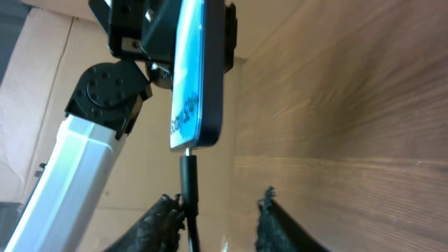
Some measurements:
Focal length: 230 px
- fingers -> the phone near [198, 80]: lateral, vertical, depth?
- Left: 7 millimetres; up: 55 millimetres; back: 5 millimetres.
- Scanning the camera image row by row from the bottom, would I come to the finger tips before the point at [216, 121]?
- Yes.
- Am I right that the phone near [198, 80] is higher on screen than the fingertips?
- Yes.
